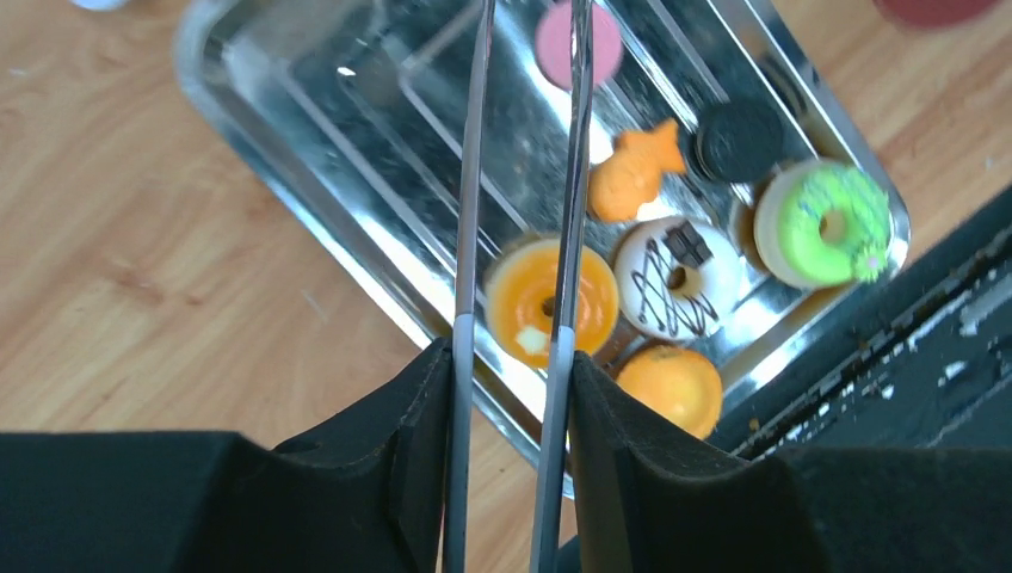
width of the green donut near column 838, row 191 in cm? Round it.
6 centimetres

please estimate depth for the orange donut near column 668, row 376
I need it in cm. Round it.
28 centimetres

